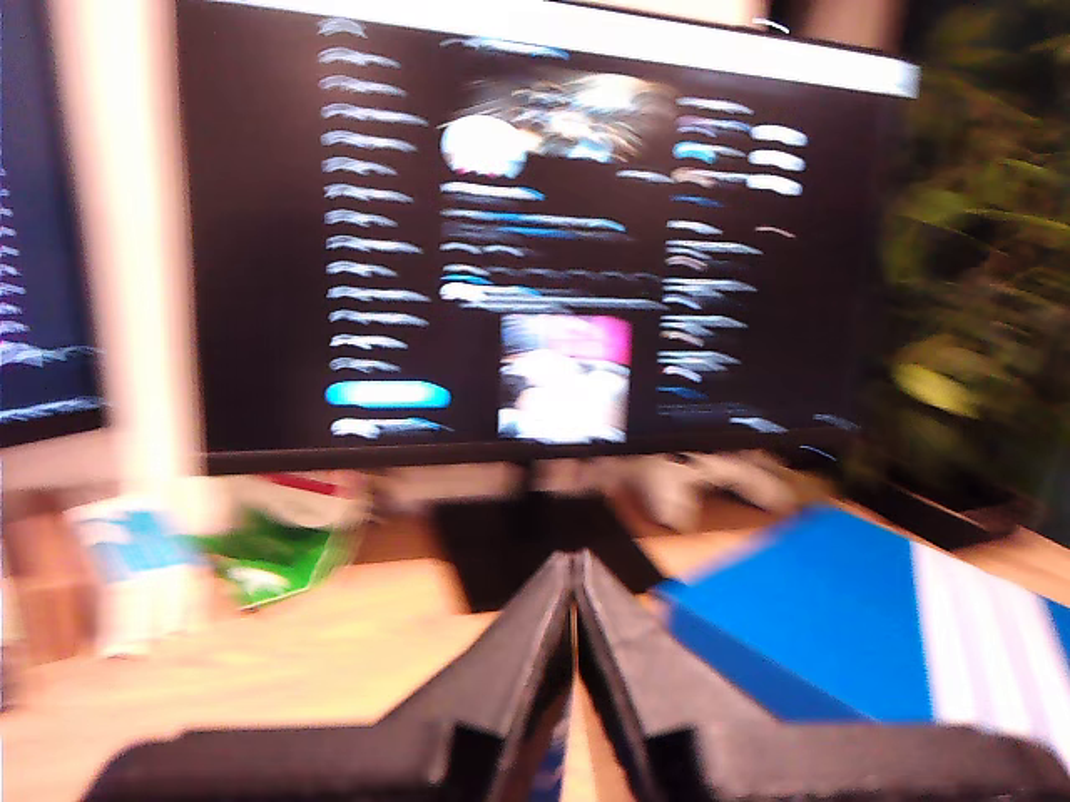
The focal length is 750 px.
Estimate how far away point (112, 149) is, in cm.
49.0
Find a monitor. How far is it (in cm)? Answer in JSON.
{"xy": [50, 383], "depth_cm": 49.3}
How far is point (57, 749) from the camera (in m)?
0.416
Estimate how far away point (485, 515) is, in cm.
71.0
